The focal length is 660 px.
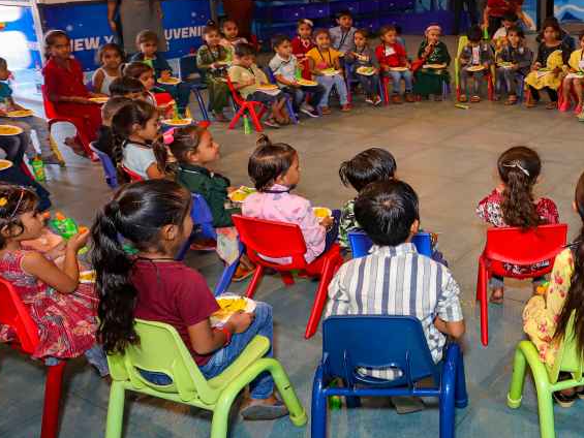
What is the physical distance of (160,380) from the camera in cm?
217

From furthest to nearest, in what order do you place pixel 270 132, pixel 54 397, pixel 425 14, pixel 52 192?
pixel 425 14 > pixel 270 132 > pixel 52 192 > pixel 54 397

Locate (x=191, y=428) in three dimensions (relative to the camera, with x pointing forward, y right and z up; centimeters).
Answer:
(260, -38, -79)

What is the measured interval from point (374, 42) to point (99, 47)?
6.53 metres

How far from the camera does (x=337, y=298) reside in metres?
2.14

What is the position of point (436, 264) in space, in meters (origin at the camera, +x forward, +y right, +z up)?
(2.07, 0.46, -0.15)

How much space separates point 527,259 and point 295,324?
1.16 meters

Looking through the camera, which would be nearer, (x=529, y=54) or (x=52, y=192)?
(x=52, y=192)

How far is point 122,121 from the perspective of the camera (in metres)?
3.95

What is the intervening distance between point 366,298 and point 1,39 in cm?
852

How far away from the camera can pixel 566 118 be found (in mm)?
6872

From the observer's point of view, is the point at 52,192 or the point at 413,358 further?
the point at 52,192

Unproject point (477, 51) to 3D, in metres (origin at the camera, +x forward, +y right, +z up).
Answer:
(7.77, 2.24, 2.03)

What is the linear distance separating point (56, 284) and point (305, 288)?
1.50 m

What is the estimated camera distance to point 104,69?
21.4 ft

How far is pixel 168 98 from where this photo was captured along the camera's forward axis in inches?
233

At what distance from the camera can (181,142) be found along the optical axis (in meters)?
3.59

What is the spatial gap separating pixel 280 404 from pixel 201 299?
0.75 m

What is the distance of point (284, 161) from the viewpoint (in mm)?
3030

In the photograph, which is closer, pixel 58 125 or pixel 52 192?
pixel 52 192

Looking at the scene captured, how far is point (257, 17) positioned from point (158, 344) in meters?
11.5

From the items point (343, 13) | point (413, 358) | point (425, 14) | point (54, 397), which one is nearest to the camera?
point (413, 358)

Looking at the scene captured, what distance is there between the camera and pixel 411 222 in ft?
6.94
